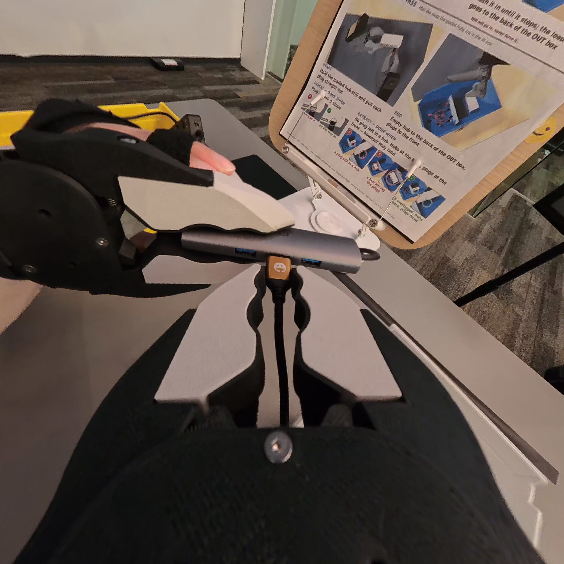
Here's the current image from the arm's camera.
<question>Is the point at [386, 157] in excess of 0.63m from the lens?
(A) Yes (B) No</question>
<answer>B</answer>
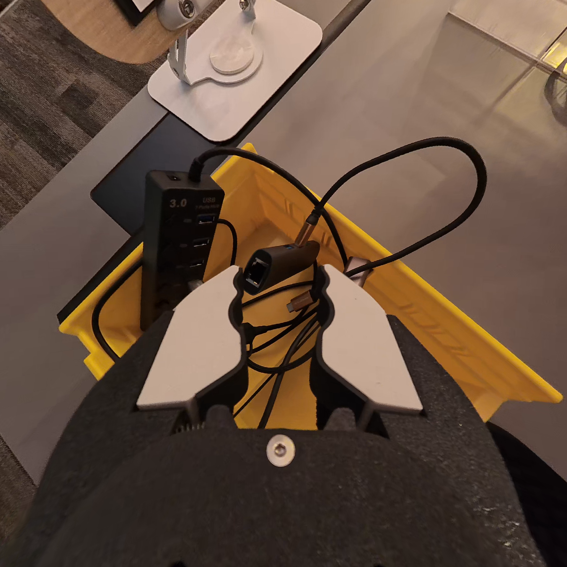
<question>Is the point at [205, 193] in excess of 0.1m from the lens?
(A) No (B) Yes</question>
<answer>B</answer>
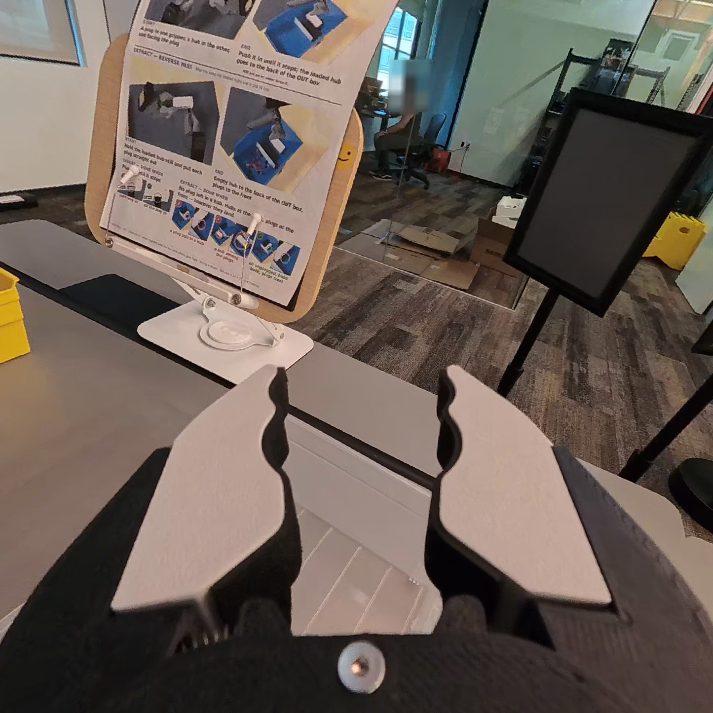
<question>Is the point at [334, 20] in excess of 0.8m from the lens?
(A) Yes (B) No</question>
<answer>B</answer>
